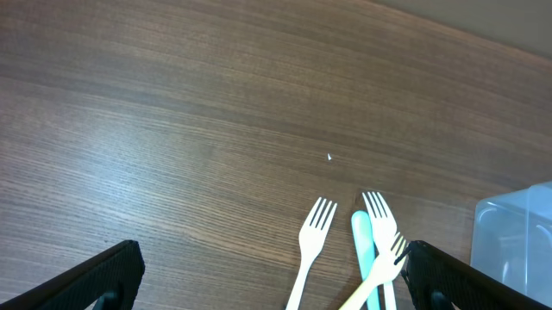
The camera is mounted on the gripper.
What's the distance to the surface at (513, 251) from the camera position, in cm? 31.5 cm
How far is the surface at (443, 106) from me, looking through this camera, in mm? 368 mm
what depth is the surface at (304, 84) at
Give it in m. 0.348 m
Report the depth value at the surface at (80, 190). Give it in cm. 27.2 cm
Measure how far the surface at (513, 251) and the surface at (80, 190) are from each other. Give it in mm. 470 mm
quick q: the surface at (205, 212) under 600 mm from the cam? Yes
